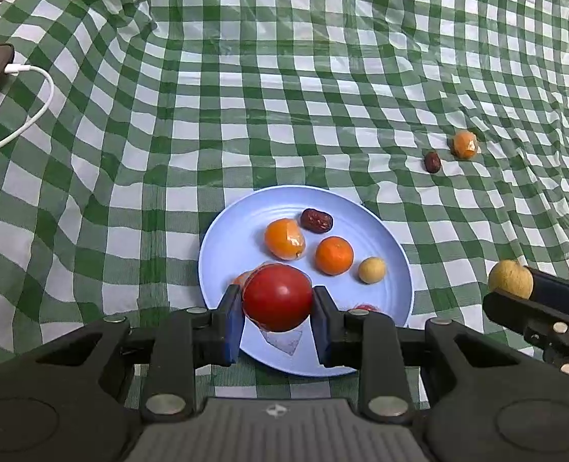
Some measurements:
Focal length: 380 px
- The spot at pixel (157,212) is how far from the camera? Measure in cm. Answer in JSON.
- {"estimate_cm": 36.3}
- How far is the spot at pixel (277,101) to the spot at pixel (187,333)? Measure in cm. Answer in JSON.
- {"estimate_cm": 47.8}
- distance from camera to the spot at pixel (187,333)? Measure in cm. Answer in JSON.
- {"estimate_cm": 8.8}
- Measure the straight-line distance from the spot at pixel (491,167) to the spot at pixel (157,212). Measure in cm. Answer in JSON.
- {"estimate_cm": 48.6}
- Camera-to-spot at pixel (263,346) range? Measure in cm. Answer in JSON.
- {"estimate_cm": 30.3}
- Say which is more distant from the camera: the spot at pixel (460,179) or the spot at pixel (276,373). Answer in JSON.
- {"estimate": "spot at pixel (460,179)"}
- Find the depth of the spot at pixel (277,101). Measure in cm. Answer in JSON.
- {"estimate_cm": 51.7}
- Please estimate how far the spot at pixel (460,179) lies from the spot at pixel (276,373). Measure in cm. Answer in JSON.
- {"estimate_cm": 37.2}
